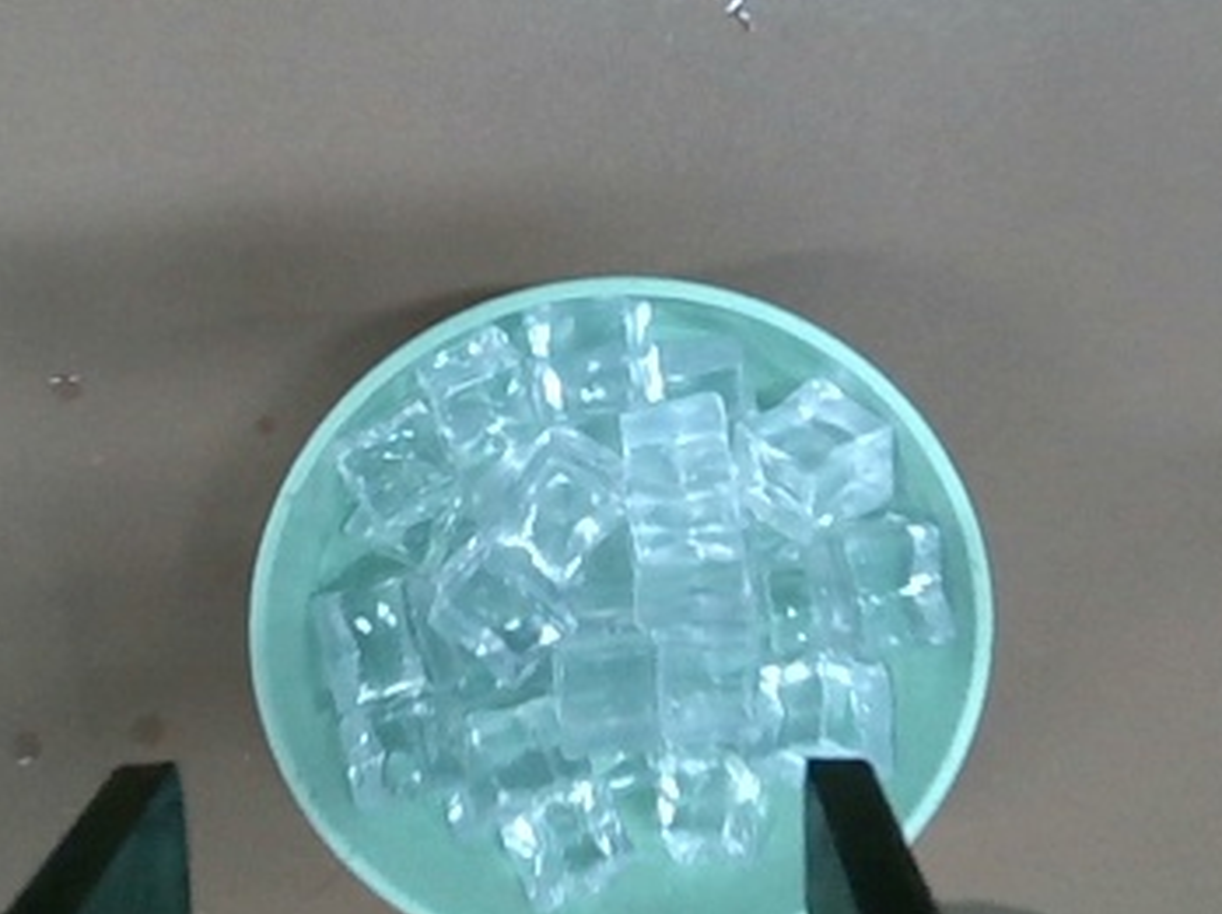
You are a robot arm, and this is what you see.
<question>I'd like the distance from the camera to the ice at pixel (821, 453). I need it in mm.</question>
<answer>249</answer>
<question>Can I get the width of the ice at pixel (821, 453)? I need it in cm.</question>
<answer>2.9</answer>
